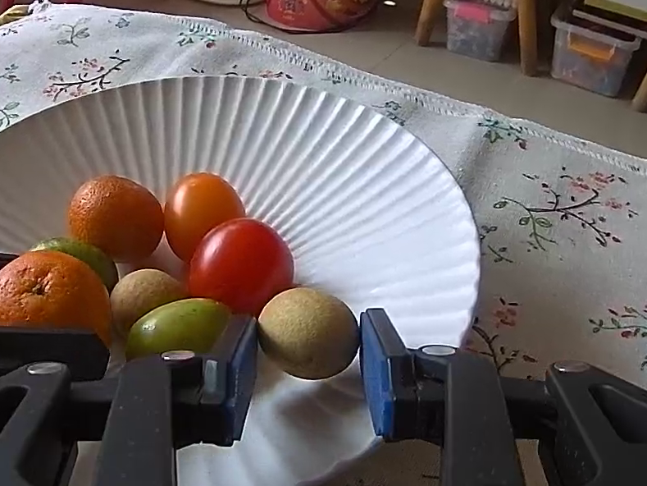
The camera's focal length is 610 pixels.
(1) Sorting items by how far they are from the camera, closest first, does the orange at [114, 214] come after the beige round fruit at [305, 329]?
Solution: yes
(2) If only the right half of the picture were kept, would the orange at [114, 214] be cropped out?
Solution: yes
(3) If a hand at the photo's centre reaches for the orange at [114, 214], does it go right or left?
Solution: left
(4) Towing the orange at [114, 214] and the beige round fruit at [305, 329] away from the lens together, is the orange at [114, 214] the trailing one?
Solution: no
